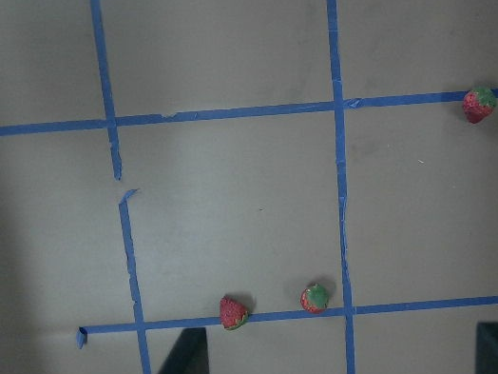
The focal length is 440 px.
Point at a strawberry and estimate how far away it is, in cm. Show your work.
Pixel: (480, 100)
Endpoints: (465, 113), (491, 93)
Apparent span = sqrt((491 - 465)**2 + (113 - 93)**2) = 33 px
True span ~ 3.2 cm
Depth = focal length * true span / apparent span = 440 * 3.2 / 33 = 42.7 cm
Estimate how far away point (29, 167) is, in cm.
48.0
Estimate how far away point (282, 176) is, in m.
0.487
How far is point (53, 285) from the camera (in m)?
0.508
